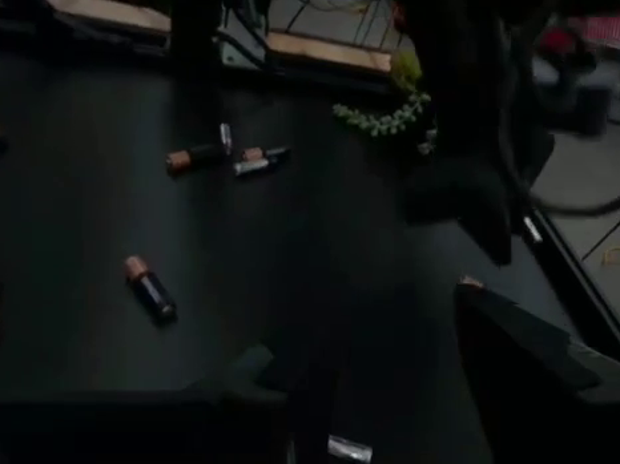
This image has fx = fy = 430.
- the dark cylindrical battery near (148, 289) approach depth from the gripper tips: 15.0 cm
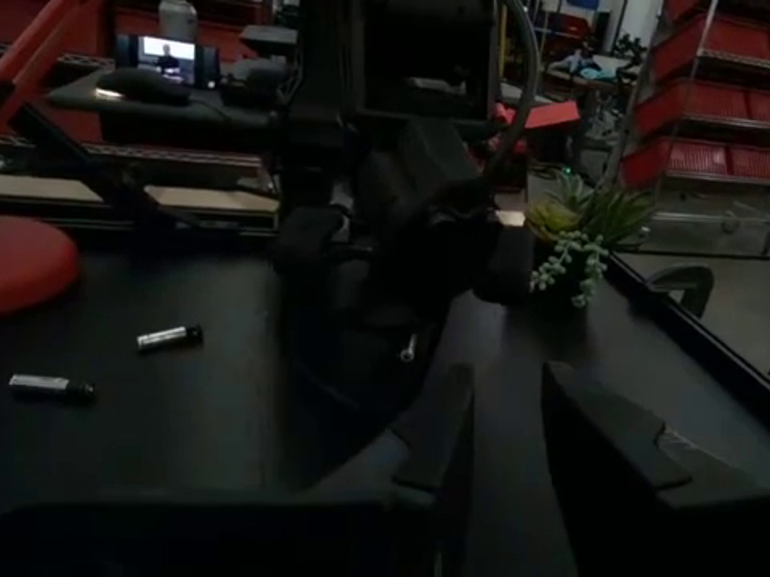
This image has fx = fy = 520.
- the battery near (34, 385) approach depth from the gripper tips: 17.5 cm
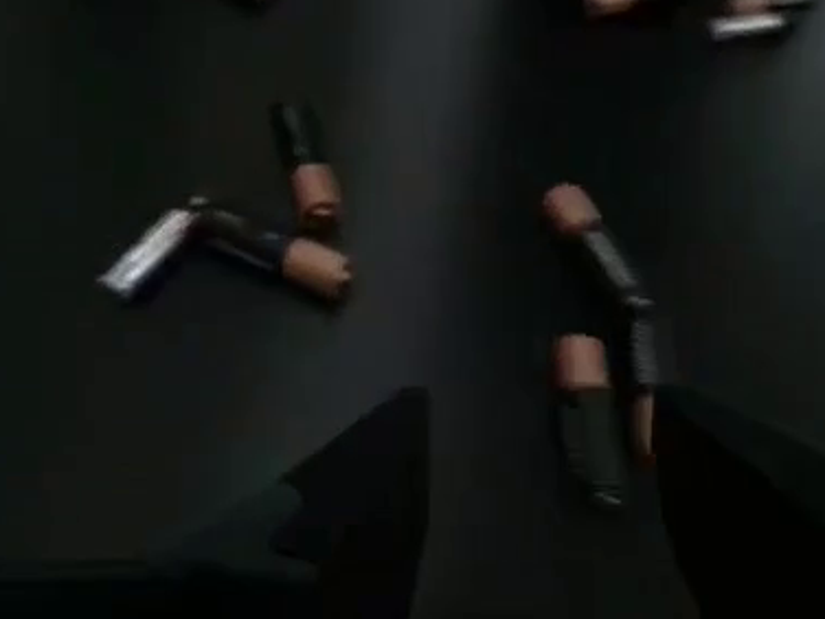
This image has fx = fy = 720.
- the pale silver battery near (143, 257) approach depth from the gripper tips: 10.6 cm
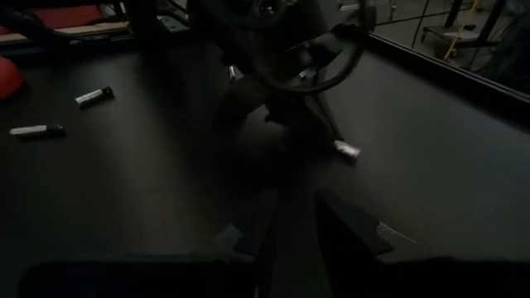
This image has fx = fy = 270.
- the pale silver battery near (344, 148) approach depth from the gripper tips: 16.5 cm
